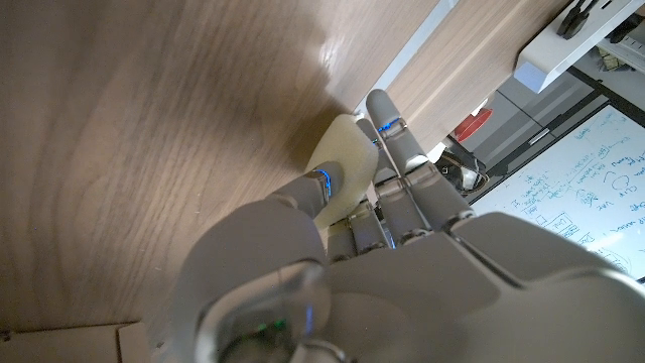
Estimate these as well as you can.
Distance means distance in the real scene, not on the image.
The spot at pixel 471,190 and the spot at pixel 85,235 sit about 64.8 inches from each other.
Out of the spot at pixel 153,164 and the spot at pixel 188,69, the one further from the camera is the spot at pixel 153,164.
The offset in depth of the spot at pixel 471,190 relative to the spot at pixel 85,235 is 49.1 inches.
Relative to the camera, the spot at pixel 236,54 sits at a depth of 4.4 inches.
The distance from the camera to the spot at pixel 521,86 is 65.0 inches.
